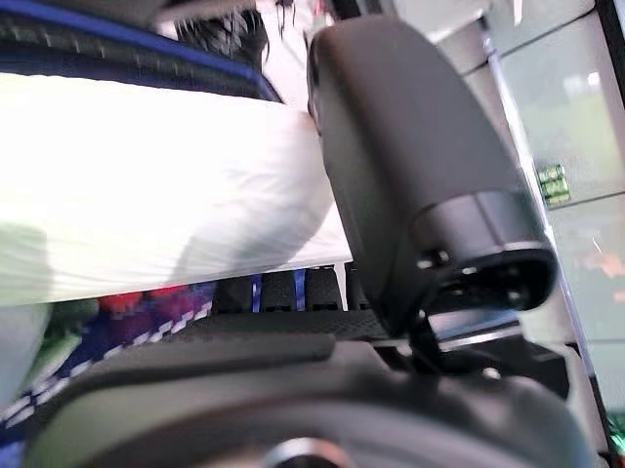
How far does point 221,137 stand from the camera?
0.328ft

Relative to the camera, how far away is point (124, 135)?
0.095 metres

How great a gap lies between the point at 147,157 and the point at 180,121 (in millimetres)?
16

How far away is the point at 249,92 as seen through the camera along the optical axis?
1.234ft

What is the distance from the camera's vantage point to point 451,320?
0.053m

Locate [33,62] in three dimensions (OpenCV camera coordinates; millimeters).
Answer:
(-219, -131, 232)

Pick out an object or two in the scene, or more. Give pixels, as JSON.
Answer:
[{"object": "cabbage", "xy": [147, 186]}]

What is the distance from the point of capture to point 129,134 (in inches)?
3.75

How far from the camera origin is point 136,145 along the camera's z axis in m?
0.096

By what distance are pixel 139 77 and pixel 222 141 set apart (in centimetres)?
26.3

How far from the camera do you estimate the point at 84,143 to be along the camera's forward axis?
92 mm

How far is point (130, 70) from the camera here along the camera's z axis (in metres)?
0.279

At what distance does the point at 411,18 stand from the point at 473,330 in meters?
1.545

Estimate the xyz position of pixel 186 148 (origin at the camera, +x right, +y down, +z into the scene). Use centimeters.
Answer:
(-4.1, -2.6, 9.9)
